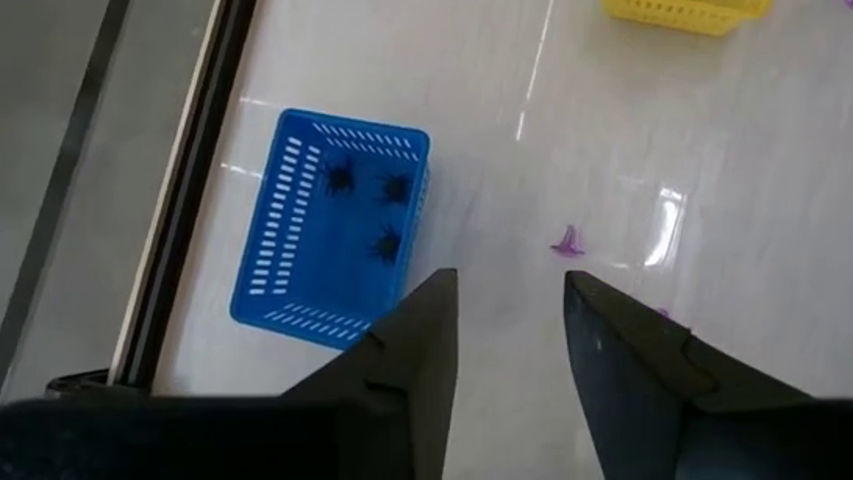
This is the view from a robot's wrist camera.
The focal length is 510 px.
Looking at the gripper camera image, is the blue basket located at (317, 282) wider than 0.06 m?
A. Yes
B. No
Answer:
A
Relative to the black spider located at (385, 250), how far left/right, up/down and forward/back is the blue basket located at (317, 282), using the camera's directions?
A. right: 0.054 m, down: 0.025 m and forward: 0.006 m
B. right: 0.054 m, up: 0.025 m and forward: 0.006 m
C. left: 0.054 m, up: 0.025 m and forward: 0.006 m
D. left: 0.054 m, down: 0.025 m and forward: 0.006 m
Answer:
D
